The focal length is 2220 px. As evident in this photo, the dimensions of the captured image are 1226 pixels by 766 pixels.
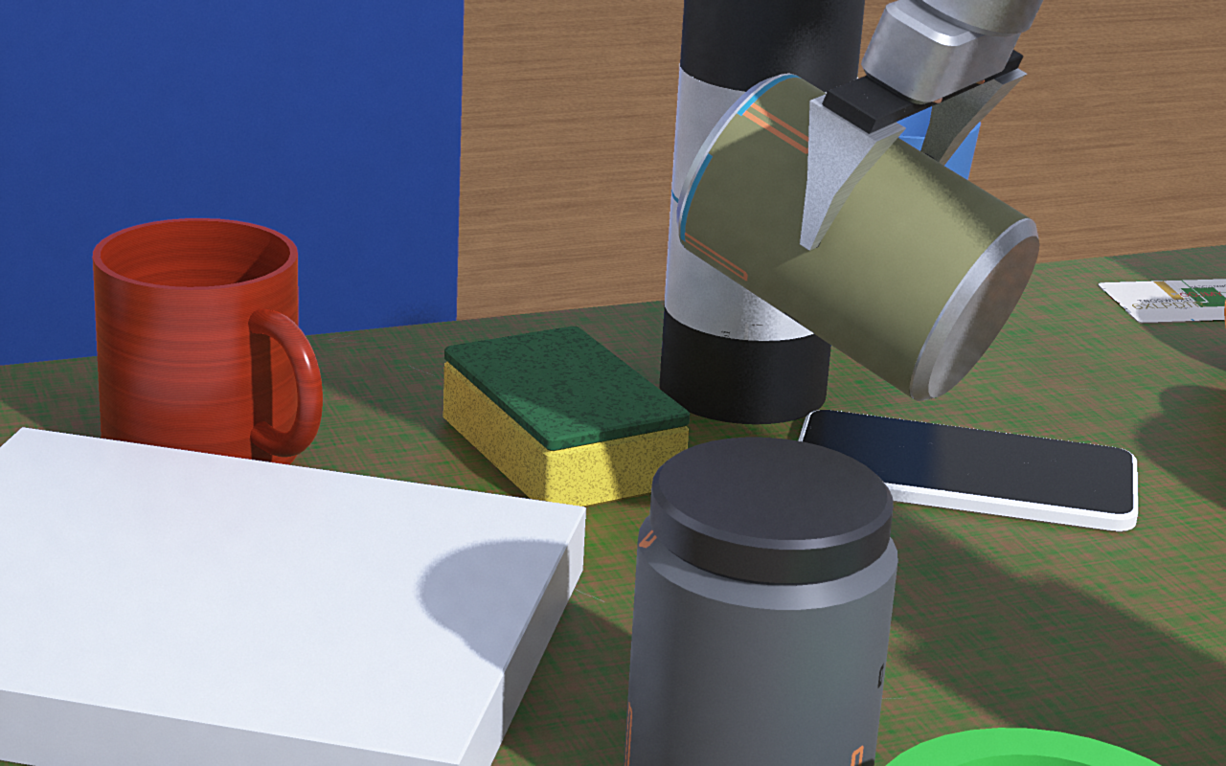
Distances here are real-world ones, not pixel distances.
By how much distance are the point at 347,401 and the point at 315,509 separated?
0.161 m

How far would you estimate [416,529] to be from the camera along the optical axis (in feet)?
2.659

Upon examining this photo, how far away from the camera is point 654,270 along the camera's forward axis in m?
2.881

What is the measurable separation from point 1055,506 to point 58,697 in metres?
0.410

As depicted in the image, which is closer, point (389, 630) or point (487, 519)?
point (389, 630)

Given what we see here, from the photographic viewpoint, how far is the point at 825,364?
988 mm

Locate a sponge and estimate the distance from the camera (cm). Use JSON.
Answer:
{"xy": [562, 416], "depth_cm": 89.2}

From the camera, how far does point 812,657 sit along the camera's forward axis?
2.133 ft

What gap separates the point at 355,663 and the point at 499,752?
5.6cm

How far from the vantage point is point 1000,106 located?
3647 mm

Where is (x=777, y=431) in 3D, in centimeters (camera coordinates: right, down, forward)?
(7.2, 2.1, 97.1)

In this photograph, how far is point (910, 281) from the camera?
74.2 cm

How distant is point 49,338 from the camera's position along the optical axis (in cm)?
224.8

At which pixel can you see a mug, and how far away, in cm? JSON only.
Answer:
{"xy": [204, 340], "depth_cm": 86.5}

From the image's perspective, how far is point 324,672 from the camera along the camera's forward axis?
718 millimetres

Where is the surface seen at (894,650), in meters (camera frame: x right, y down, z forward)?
(0.102, 0.097, 0.804)

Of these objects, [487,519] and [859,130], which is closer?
[859,130]

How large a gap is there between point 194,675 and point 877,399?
0.399m

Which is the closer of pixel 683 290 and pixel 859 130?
pixel 859 130
